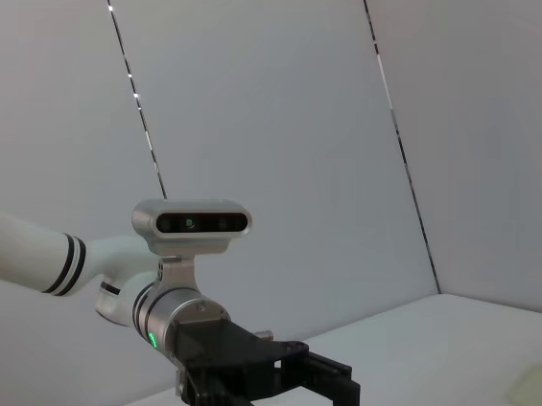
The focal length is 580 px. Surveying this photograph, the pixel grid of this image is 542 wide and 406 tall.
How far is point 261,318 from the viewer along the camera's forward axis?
913 mm

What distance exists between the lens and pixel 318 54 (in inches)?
36.56

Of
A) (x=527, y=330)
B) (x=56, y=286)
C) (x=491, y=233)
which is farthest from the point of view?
(x=491, y=233)

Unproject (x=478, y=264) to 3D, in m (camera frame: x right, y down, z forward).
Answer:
(0.314, 0.094, 0.887)

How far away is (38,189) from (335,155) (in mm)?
450

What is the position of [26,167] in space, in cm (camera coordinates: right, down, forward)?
(-34.0, -5.0, 81.5)

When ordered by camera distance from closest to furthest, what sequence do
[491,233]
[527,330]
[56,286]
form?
[56,286], [527,330], [491,233]

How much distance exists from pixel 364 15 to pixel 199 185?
1.270 ft

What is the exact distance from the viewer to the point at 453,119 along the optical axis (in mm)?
846

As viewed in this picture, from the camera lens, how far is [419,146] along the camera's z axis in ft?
3.076

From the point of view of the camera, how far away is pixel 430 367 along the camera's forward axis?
68.4 centimetres

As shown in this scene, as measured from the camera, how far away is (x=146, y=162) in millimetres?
860

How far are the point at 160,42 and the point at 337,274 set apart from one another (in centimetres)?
45.3

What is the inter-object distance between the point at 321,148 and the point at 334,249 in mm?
165

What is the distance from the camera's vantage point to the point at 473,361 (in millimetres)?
668

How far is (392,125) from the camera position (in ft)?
3.177

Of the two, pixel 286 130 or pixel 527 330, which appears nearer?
pixel 527 330

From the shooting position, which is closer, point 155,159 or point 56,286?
point 56,286

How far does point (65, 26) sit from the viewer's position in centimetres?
82.3

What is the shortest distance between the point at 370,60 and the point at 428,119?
142mm

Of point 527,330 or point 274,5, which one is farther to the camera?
point 274,5

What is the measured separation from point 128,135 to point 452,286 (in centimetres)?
57.3

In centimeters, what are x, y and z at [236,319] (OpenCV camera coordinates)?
(-5.4, 18.2, 90.3)
